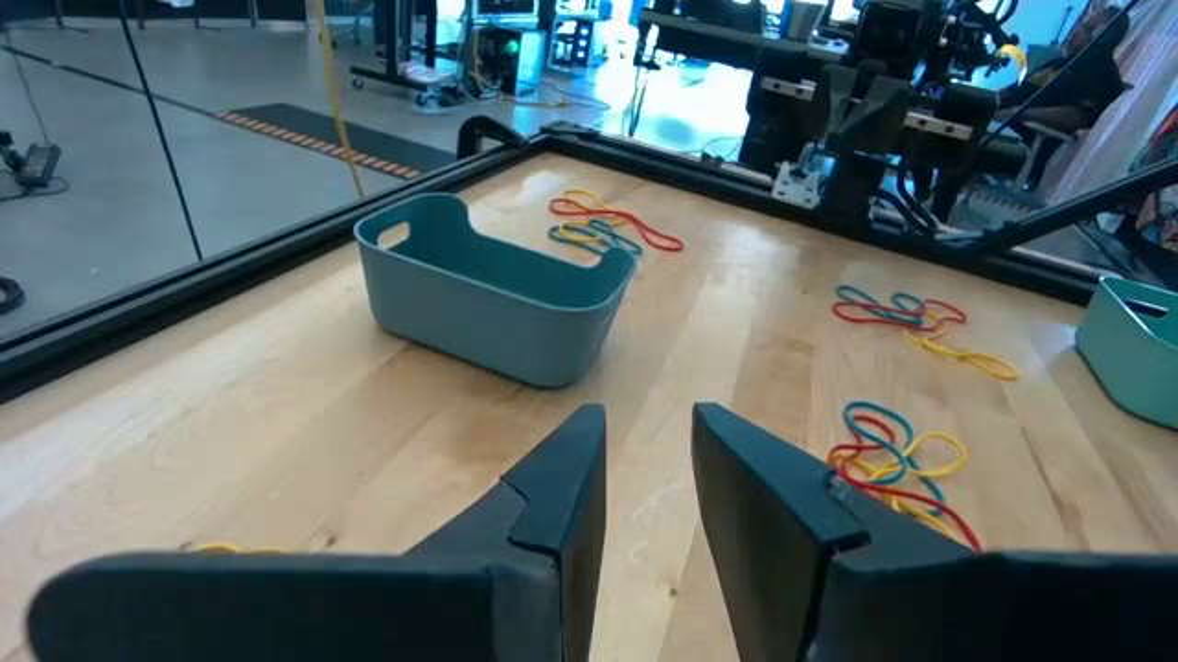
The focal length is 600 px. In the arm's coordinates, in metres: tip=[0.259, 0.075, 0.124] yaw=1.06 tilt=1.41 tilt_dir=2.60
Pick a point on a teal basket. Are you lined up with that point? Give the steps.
Teal basket: at (492, 302)
Going straight down, the gripper lands: below the picture
Offset right in the picture ≈ -0.050 m
Offset up in the picture ≈ 0.191 m
Picture right, in the arm's axes = (cos(yaw), sin(yaw)) = (cos(1.06), sin(1.06)) = (0.489, 0.872)
Picture up, in the arm's axes = (-sin(yaw), cos(yaw)) = (-0.872, 0.489)
Move = offset right × picture right + offset up × picture up = -0.050 × (0.489, 0.872) + 0.191 × (-0.872, 0.489) = (-0.191, 0.050) m
New position = tip + move = (0.259, 0.075) + (-0.191, 0.050) = (0.068, 0.125) m
Length of the move = √((-0.191)² + 0.050²) = 0.197 m
Lined up (within 0.02 m)? 0.197 ≥ 0.02, so no
